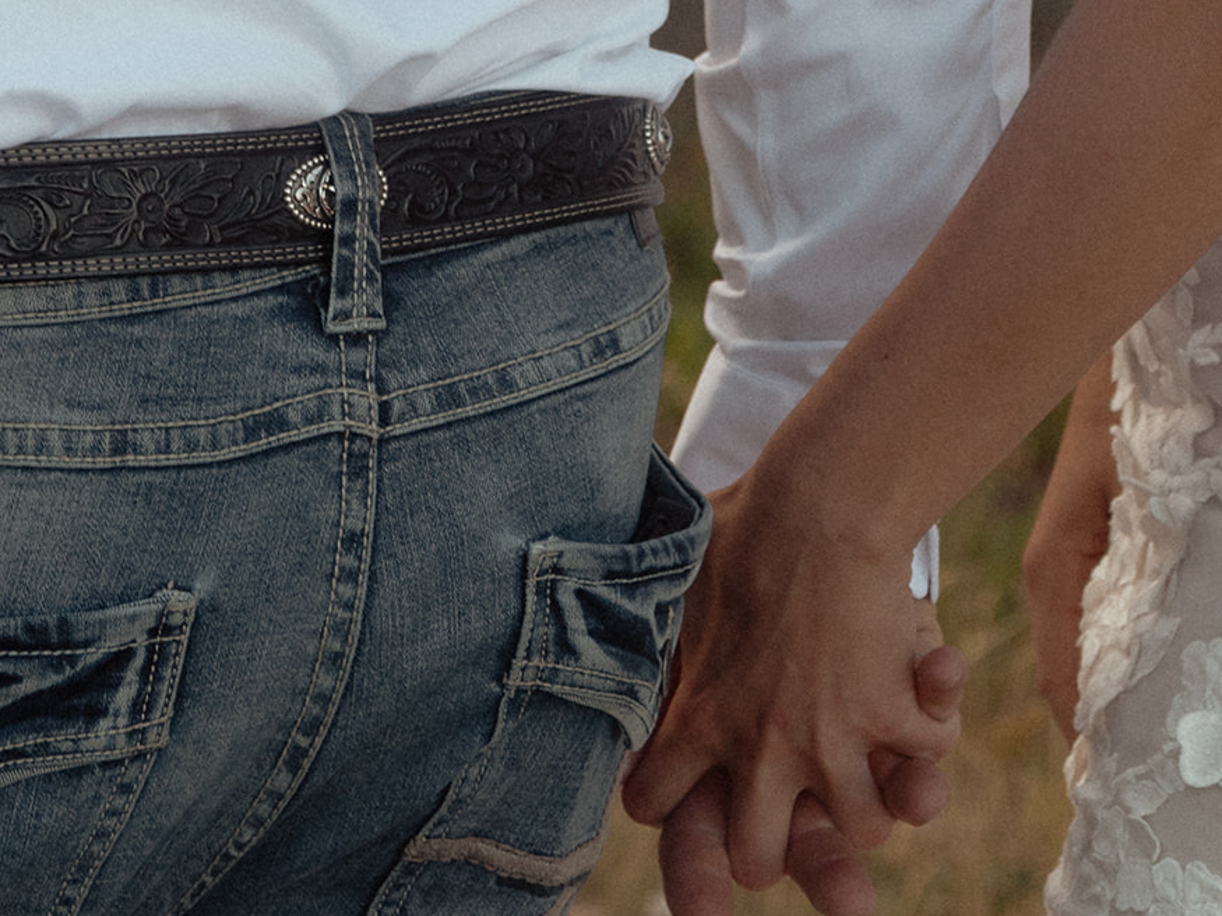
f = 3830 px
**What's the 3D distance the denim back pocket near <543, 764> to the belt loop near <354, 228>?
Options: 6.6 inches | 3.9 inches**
6.6 inches

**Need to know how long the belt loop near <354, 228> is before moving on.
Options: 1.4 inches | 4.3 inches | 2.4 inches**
2.4 inches

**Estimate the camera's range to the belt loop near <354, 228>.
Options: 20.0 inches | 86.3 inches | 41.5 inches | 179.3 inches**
41.5 inches

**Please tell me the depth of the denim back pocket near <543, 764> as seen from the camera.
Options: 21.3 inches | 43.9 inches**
43.9 inches

